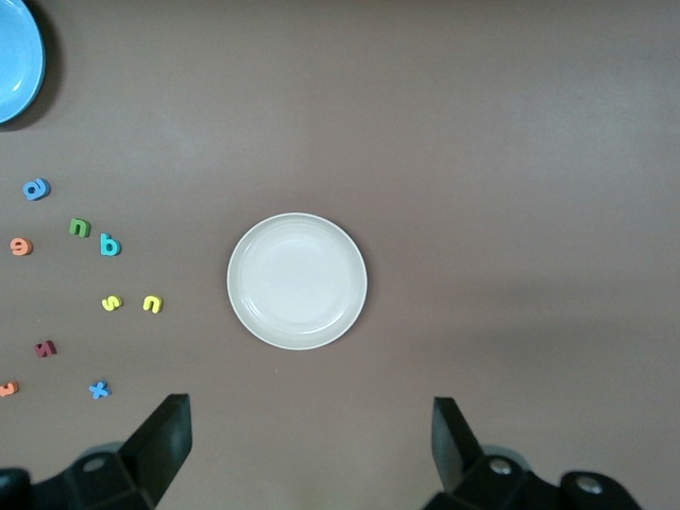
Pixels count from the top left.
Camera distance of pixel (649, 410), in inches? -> 24.7 inches
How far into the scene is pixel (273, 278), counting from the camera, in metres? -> 0.603 metres
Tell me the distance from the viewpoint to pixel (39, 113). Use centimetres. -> 57.7 centimetres
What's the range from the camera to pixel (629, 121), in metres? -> 0.563 metres
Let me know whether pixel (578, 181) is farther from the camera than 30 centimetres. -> yes
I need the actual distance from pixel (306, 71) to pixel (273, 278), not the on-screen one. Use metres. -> 0.293 metres
